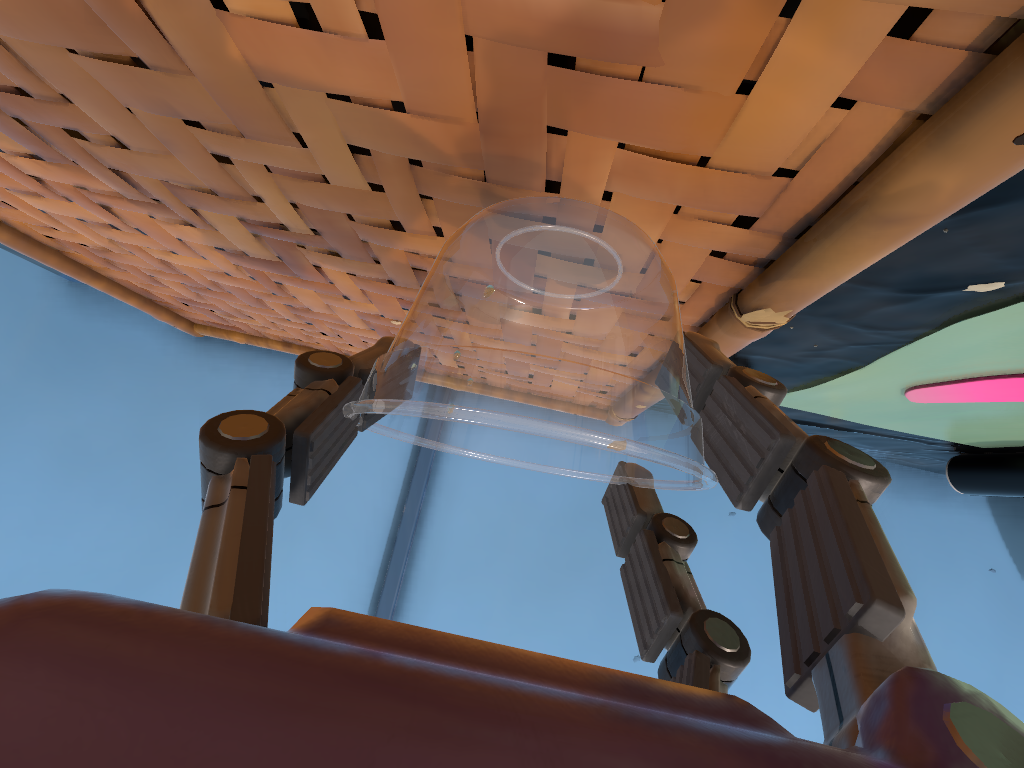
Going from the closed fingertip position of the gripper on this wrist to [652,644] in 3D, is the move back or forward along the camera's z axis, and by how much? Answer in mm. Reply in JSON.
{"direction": "back", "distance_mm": 30}

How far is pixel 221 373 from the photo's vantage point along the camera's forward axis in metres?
0.481

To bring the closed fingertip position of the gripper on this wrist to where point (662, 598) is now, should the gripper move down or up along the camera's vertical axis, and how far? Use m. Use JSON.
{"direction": "down", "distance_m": 0.046}

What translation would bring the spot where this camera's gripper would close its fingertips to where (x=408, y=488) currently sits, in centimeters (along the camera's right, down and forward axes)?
(-10.9, 9.7, 31.3)

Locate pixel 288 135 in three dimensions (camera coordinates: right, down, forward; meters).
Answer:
(-0.074, -0.082, 0.148)

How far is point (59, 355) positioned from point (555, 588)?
57.9 centimetres

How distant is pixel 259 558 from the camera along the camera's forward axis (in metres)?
0.065

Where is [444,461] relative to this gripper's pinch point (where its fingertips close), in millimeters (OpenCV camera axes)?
(-73, 71, 320)

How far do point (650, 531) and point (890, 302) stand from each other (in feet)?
0.529

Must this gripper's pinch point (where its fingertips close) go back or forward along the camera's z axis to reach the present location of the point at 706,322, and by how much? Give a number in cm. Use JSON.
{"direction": "forward", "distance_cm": 7.1}

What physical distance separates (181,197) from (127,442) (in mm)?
382

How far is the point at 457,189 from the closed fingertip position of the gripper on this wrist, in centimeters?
8.1

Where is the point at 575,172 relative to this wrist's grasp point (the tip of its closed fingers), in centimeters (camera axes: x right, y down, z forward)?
(1.6, -7.3, -1.2)

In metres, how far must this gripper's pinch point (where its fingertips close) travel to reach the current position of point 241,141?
0.136

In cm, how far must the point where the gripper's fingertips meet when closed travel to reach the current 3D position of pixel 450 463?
33.4

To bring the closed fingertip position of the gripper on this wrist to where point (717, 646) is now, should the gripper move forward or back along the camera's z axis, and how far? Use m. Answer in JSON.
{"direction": "back", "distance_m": 0.042}

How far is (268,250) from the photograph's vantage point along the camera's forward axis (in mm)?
244

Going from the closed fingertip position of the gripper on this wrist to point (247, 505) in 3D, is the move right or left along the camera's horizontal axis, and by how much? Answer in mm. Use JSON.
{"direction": "left", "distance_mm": 46}

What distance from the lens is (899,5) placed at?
0.258 ft

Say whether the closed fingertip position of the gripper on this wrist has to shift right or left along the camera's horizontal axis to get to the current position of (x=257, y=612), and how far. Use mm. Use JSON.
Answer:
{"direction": "left", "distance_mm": 36}
